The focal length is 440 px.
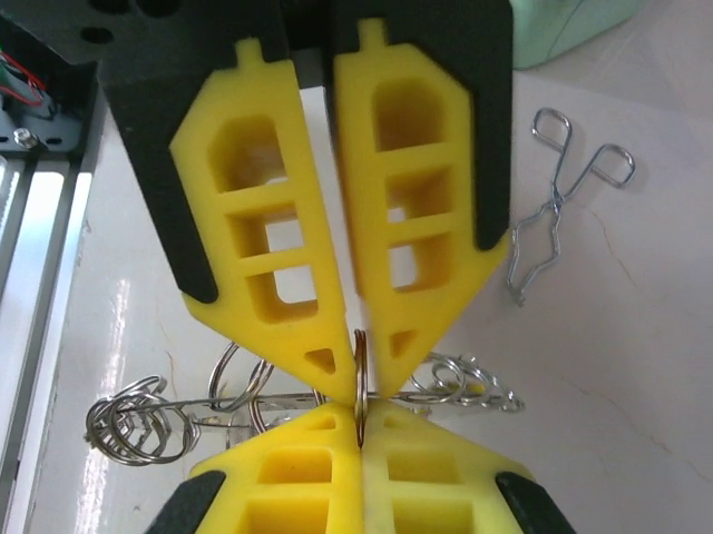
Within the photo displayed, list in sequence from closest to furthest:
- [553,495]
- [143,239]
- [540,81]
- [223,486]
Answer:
[223,486], [553,495], [143,239], [540,81]

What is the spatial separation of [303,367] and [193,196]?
35mm

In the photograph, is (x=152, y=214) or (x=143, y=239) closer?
(x=152, y=214)

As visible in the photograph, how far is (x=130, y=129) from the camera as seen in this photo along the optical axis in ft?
0.21

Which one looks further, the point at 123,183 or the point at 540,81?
the point at 540,81

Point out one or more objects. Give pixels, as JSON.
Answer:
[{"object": "keyring", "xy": [361, 389]}]

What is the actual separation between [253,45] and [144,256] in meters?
0.28

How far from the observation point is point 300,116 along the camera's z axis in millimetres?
65

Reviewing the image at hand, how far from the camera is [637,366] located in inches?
12.76

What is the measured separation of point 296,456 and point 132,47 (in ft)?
0.22

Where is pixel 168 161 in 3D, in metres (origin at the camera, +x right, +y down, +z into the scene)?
(-0.028, -0.016, 0.065)

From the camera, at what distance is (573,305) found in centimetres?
33.8

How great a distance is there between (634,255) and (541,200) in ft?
0.29

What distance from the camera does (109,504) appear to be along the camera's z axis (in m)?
0.24

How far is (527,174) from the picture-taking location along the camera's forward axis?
0.39 meters

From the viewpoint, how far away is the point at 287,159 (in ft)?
0.22

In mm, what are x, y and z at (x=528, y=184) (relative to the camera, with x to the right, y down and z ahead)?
(152, -73, 381)

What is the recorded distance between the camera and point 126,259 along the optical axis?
29.9 cm
